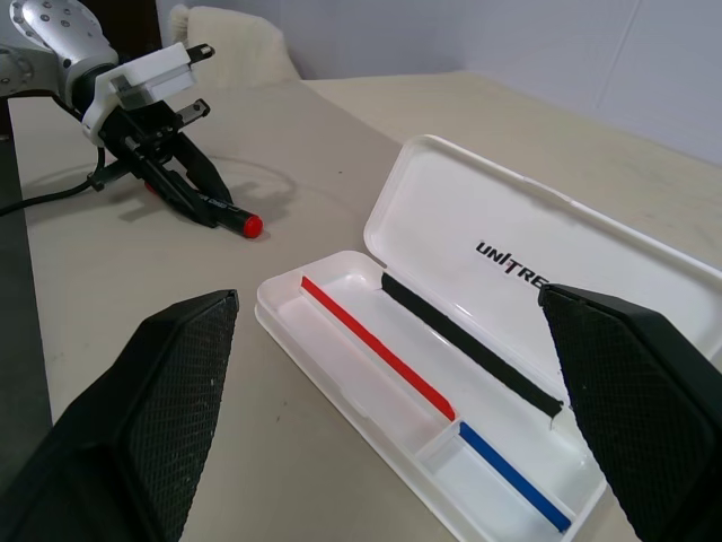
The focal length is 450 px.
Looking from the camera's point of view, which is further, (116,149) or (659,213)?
(659,213)

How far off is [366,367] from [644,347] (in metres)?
0.203

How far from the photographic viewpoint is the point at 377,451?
0.725 feet

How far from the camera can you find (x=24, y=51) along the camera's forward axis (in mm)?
296

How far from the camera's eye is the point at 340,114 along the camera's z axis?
636 millimetres

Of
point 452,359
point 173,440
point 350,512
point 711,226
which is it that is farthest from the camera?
point 711,226

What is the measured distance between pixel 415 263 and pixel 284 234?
11.8 centimetres

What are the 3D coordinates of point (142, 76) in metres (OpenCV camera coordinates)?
(-0.135, -0.123, 0.280)

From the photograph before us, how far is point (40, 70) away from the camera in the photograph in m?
0.305

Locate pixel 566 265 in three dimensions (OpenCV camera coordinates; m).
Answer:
(0.120, -0.002, 0.252)

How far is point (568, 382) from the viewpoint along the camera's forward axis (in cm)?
9.2

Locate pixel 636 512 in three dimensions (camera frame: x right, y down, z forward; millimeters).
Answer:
(45, 38, 69)

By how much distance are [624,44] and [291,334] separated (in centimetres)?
78.0

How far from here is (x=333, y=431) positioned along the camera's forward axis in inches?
9.02

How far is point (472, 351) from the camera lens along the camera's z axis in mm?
279

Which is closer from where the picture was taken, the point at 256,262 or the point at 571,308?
the point at 571,308

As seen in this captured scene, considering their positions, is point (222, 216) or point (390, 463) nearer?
point (390, 463)

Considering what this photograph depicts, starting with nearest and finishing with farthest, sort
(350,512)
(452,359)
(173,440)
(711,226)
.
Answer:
1. (173,440)
2. (350,512)
3. (452,359)
4. (711,226)

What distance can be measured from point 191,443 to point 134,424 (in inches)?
0.78

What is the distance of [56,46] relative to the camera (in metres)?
0.303

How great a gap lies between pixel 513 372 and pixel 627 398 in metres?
0.200

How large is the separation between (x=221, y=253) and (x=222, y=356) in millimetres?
261

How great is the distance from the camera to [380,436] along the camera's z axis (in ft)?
0.723
